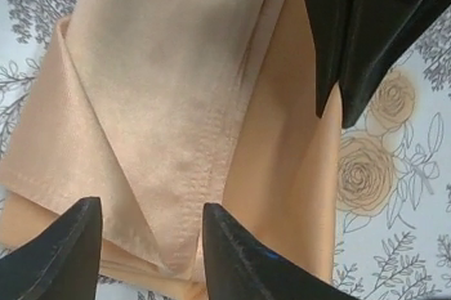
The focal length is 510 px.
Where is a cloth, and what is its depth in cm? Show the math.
Position in the image: (157, 113)
Opposite edges: (58, 26), (339, 115)
Apparent size = sqrt((339 - 58)**2 + (115 - 26)**2) = 295 px
Real size ~ 11.6 cm
Distance = focal length * real size / apparent size = 510 * 11.6 / 295 = 20.1 cm
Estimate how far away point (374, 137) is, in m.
0.245
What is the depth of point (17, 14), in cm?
20.8
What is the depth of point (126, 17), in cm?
21.0
